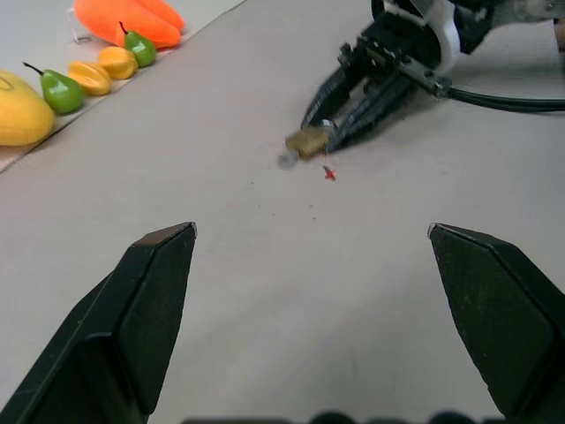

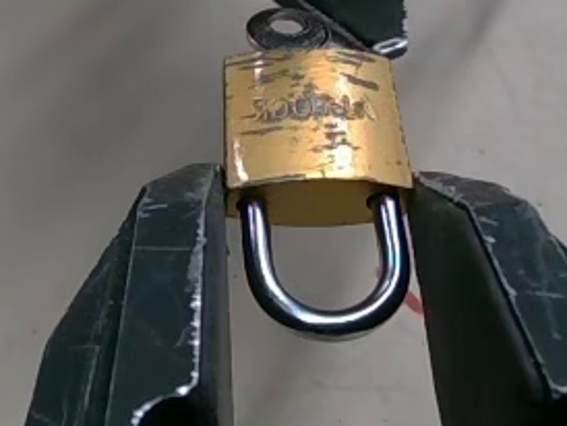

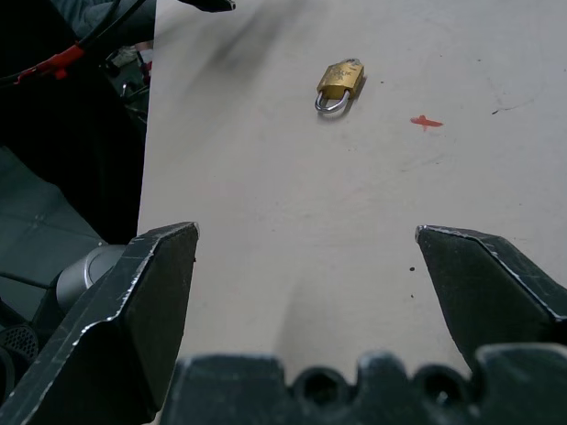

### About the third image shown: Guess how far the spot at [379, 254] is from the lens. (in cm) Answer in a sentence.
The range from the camera to the spot at [379, 254] is 16 cm.

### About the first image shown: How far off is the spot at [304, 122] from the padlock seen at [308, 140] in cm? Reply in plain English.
Straight-line distance, the padlock seen at [308, 140] to the spot at [304, 122]: 2 cm.

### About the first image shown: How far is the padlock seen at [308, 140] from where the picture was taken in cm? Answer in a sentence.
The distance between the lens and the padlock seen at [308, 140] is 25 cm.

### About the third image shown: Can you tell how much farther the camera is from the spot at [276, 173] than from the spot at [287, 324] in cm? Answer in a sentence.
The front-to-back separation from the spot at [287, 324] back to the spot at [276, 173] is 6 cm.

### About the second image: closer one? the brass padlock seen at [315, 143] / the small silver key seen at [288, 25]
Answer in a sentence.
Depth-wise, of the brass padlock seen at [315, 143] and the small silver key seen at [288, 25], the nearer is the brass padlock.

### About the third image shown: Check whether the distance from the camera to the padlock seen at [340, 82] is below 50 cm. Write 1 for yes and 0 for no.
1

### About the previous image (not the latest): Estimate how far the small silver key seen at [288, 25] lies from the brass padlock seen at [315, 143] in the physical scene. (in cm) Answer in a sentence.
The brass padlock seen at [315, 143] and the small silver key seen at [288, 25] sit about 3 cm from each other.

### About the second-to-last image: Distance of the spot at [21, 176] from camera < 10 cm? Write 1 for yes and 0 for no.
0

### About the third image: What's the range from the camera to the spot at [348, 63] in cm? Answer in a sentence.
Looking through the camera, the spot at [348, 63] is about 23 cm away.

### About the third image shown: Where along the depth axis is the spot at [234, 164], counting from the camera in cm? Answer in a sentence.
The z-distance from the camera to the spot at [234, 164] is 22 cm.

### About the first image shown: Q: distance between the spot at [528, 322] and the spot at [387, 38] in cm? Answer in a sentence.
The estimated distance from the spot at [387, 38] to the spot at [528, 322] is 24 cm.

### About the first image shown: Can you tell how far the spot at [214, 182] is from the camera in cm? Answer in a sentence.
Looking through the camera, the spot at [214, 182] is about 23 cm away.

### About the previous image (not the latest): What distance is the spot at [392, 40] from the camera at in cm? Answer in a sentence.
The spot at [392, 40] appears at a camera distance of 15 cm.

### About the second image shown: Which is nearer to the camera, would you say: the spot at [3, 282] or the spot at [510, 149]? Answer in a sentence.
From the camera's viewpoint, the closer of the spot at [3, 282] and the spot at [510, 149] is the spot at [3, 282].

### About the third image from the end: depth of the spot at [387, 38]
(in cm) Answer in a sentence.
The range from the camera to the spot at [387, 38] is 25 cm.

